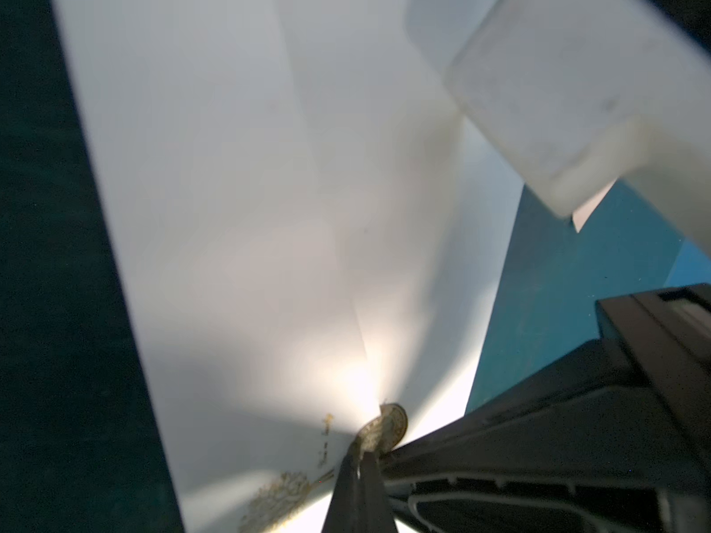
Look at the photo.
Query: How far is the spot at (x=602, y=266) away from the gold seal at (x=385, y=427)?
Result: Roughly 7.0 inches.
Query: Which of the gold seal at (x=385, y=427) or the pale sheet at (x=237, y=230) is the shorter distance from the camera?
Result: The pale sheet.
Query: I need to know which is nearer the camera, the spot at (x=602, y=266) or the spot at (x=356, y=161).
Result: The spot at (x=356, y=161).
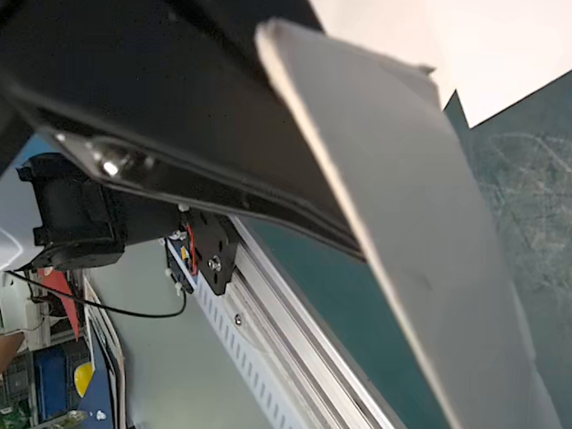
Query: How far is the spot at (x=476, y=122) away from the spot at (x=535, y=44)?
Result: Roughly 1.6 inches.
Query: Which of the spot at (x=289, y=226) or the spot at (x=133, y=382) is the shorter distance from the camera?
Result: The spot at (x=289, y=226).
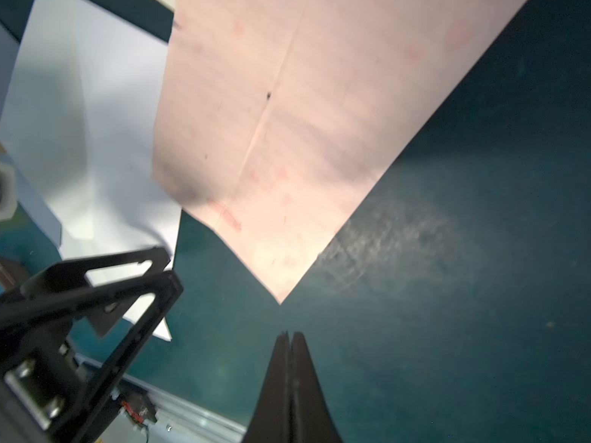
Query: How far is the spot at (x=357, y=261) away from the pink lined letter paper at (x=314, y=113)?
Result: Roughly 3.4 inches.
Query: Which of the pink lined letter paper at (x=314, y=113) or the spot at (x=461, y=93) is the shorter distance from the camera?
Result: The spot at (x=461, y=93).
